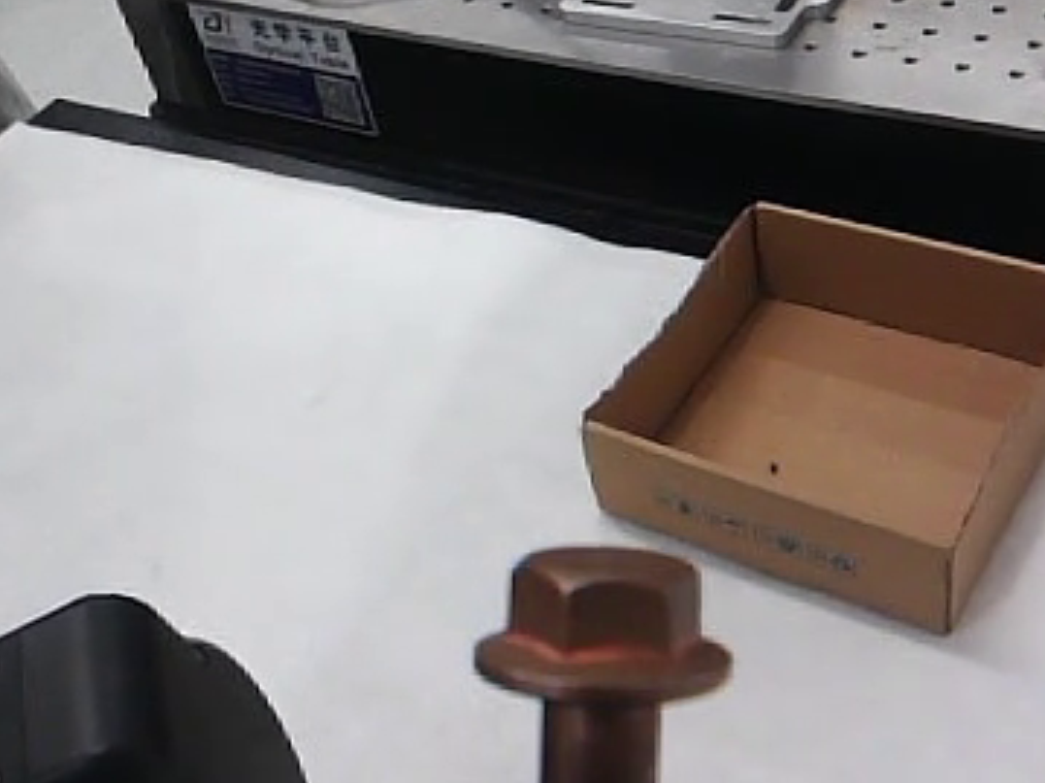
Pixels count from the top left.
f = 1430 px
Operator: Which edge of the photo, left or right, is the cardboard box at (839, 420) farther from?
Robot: left
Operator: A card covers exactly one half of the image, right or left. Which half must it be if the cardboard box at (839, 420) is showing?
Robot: left
